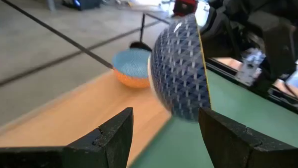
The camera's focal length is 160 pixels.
1. What's the difference between how far the point at <49, 89> is and how far the yellow-orange bowl at pixel <132, 81> is from the camera, in metres? Format: JSON
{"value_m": 1.20}
2. What's the difference between how far the point at <202, 155> is and how far the point at <131, 111> is from the camera, in metres? Format: JSON
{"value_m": 0.25}
3. What's the difference between how far the point at <150, 19> is and how far the point at <78, 44> is from the camera, in metres? Format: JSON
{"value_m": 1.14}
4. What's the difference between how far the point at <84, 19> is and how far the point at <21, 102> is from the camera, in metres? Format: JSON
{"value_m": 1.51}
